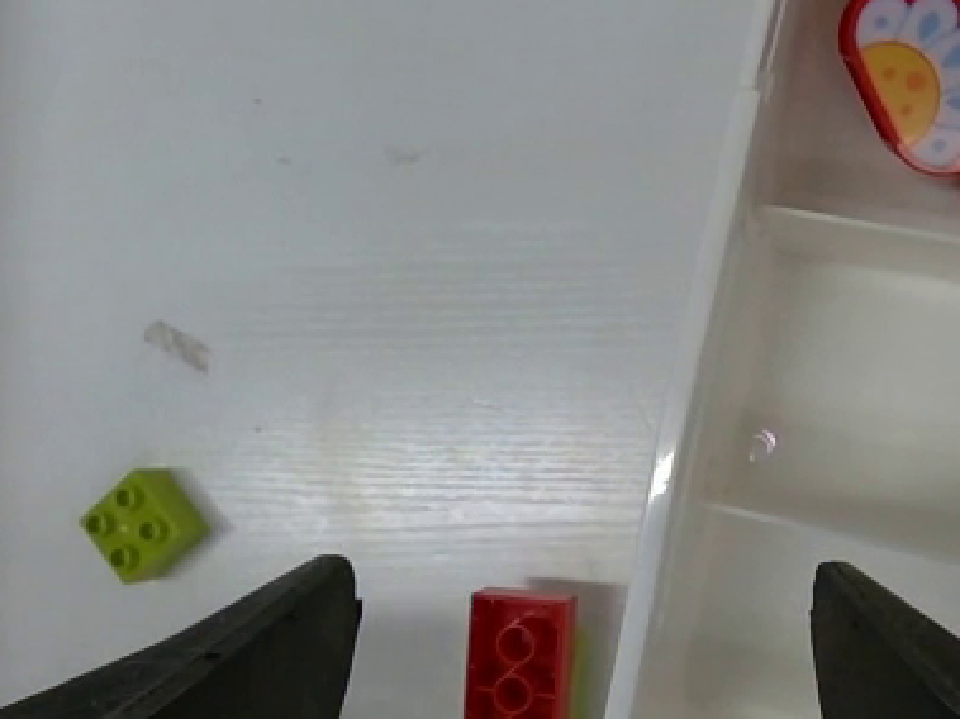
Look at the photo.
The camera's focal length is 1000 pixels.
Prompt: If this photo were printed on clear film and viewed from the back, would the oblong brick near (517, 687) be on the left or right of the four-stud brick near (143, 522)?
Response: left

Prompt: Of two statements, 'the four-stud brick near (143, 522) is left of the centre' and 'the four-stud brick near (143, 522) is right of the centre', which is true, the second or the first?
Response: the first

